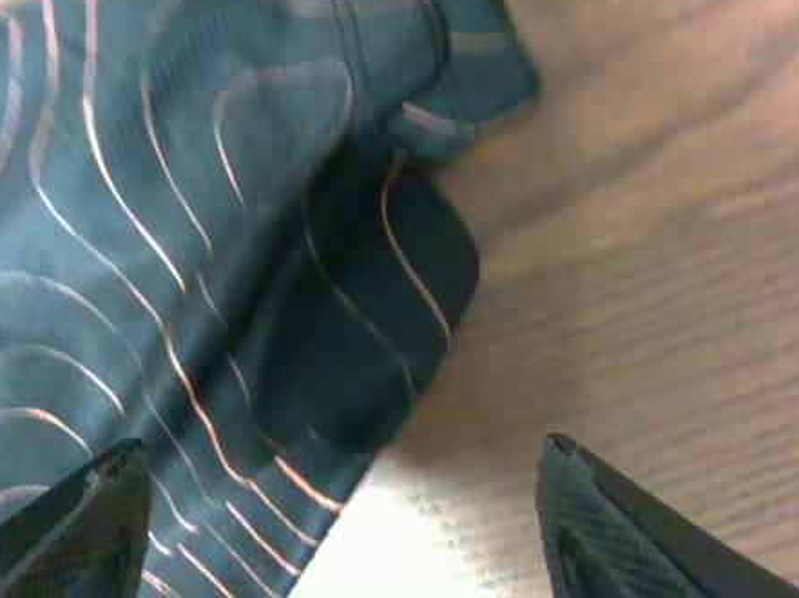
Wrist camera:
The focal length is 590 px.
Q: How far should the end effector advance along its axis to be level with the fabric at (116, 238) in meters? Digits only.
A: 0.071
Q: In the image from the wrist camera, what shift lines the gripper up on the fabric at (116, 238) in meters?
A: 0.058 to the left, 0.015 up
